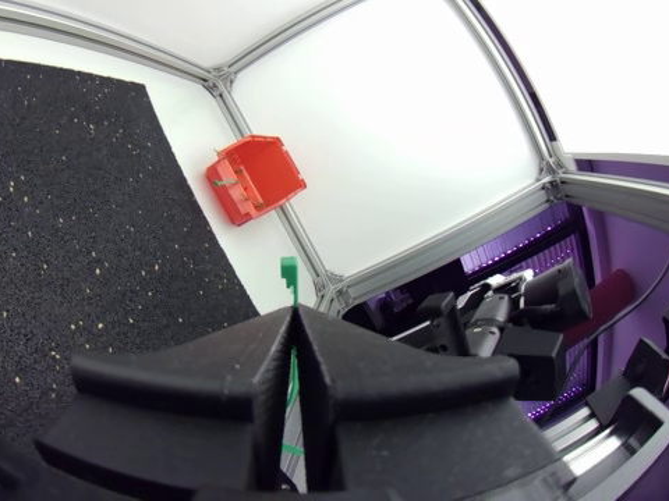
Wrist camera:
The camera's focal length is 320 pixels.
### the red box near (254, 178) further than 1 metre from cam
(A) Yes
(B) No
(B) No

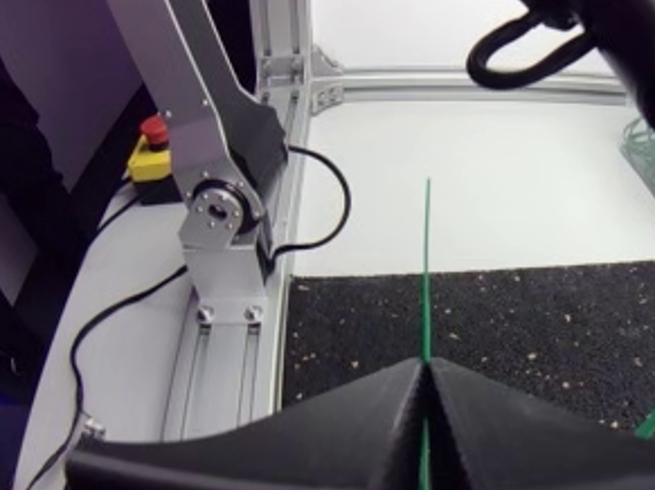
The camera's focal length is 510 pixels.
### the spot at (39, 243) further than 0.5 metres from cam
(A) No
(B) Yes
(B) Yes

